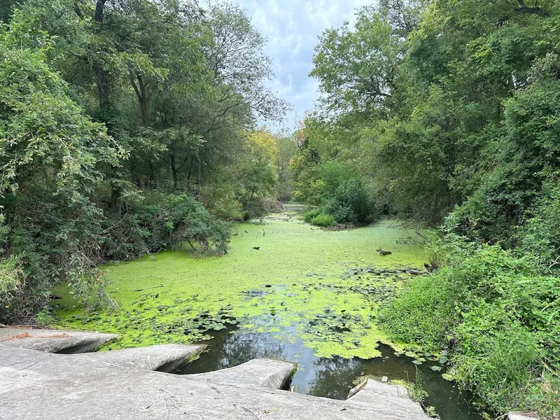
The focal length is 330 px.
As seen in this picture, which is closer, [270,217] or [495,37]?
[495,37]

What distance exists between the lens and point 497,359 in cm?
289

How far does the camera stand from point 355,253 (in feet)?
30.1

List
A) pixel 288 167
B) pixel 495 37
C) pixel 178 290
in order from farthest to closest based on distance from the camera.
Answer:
pixel 288 167 > pixel 495 37 > pixel 178 290

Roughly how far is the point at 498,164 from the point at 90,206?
7615 millimetres

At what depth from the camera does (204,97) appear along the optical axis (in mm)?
11703

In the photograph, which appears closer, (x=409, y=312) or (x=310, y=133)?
(x=409, y=312)

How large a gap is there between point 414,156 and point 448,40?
3861 millimetres

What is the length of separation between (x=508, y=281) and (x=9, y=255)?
5963 millimetres

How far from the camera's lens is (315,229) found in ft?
49.5

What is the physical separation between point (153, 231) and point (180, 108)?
4.98 meters

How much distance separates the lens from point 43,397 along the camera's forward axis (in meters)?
2.11

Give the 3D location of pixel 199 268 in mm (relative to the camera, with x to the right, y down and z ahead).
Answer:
(-1849, 1349, 7688)

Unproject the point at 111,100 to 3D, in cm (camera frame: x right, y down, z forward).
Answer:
(-497, -323, 984)

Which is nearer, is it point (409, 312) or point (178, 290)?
point (409, 312)

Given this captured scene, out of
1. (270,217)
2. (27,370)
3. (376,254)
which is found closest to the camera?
(27,370)

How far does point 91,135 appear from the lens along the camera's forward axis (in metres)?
4.93

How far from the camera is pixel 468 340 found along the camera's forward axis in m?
3.35

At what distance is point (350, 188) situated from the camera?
16484 millimetres

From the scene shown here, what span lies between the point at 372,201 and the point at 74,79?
12738 millimetres

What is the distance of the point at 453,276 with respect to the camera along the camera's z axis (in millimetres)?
4098

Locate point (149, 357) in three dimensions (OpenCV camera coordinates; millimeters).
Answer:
(-1270, 1434, 3242)

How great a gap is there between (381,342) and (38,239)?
4868mm
